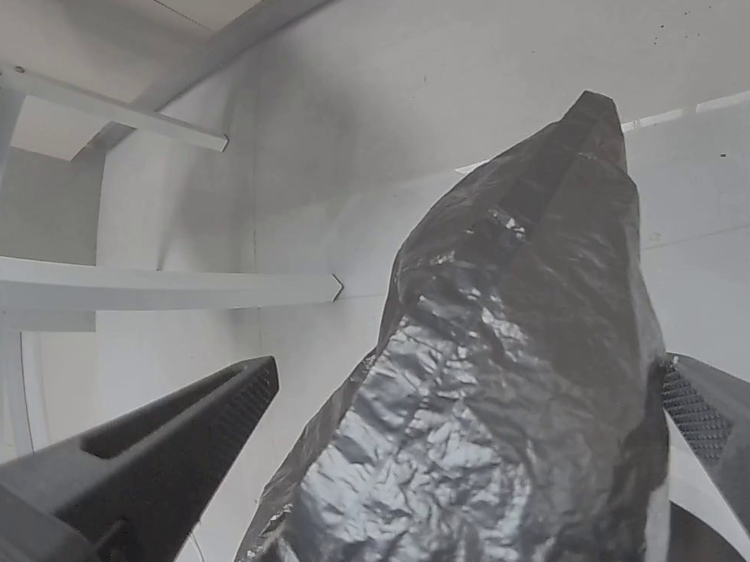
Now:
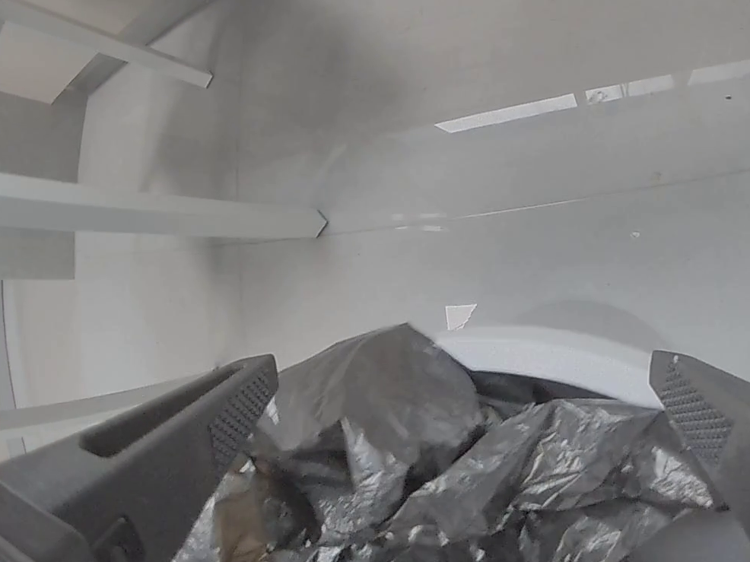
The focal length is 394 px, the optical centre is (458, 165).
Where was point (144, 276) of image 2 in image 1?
[166, 331]
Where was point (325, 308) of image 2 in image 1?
[343, 367]
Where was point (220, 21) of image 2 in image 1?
[234, 86]
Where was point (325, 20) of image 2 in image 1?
[333, 87]
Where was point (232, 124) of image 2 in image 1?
[248, 187]
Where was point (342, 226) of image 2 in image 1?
[357, 288]
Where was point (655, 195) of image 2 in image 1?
[655, 254]
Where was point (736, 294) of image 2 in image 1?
[738, 345]
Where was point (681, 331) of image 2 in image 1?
hidden
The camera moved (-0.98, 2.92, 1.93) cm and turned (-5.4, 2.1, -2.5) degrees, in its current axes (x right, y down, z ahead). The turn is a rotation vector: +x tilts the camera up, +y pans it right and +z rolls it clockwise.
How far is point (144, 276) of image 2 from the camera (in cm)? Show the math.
In image 1: (166, 331)
Lens distortion: too large to triangulate
Depth ≈ 62.1 cm
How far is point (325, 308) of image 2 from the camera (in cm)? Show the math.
In image 1: (343, 367)
Lens distortion: too large to triangulate
Depth ≈ 44.3 cm
